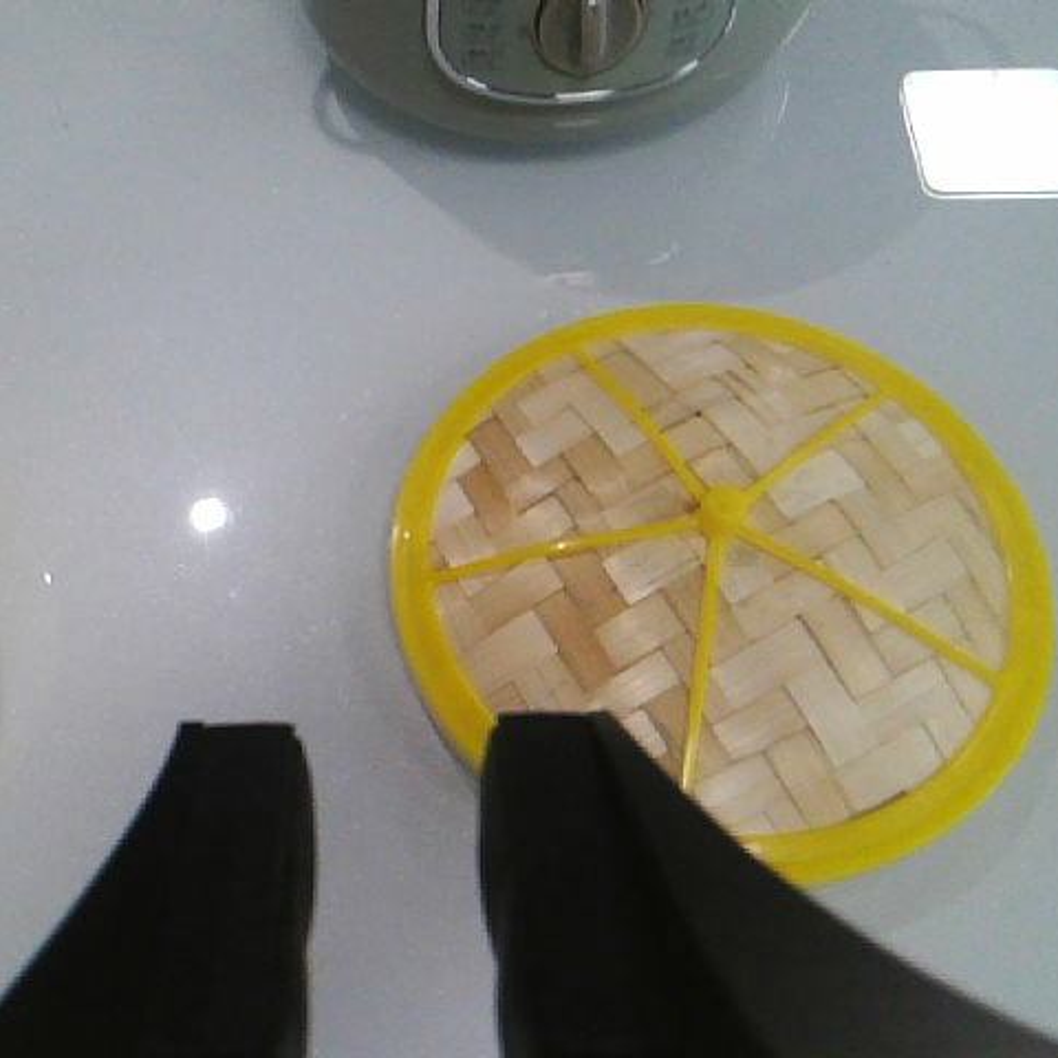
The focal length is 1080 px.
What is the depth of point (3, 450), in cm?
44.4
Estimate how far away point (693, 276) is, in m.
0.465
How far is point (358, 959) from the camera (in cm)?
33.8
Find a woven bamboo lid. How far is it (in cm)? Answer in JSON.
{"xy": [702, 523], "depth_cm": 36.3}
